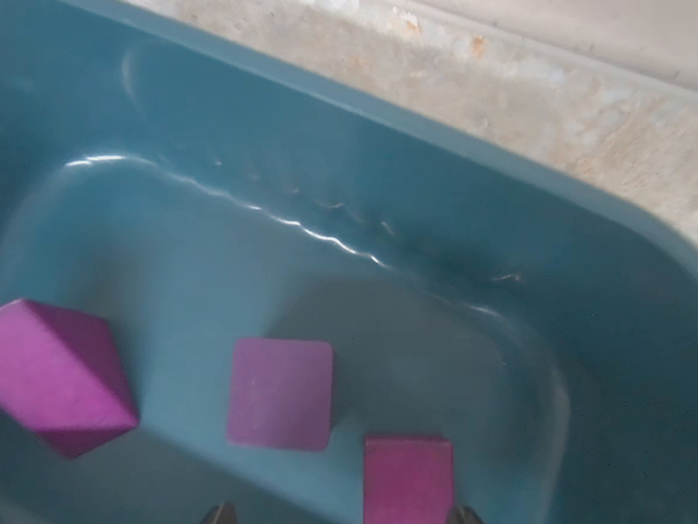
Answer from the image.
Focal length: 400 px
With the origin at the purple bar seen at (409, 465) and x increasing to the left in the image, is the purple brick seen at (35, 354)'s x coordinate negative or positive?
positive
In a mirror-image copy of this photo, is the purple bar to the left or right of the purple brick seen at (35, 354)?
left
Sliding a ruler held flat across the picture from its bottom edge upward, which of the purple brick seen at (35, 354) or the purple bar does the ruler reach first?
the purple bar
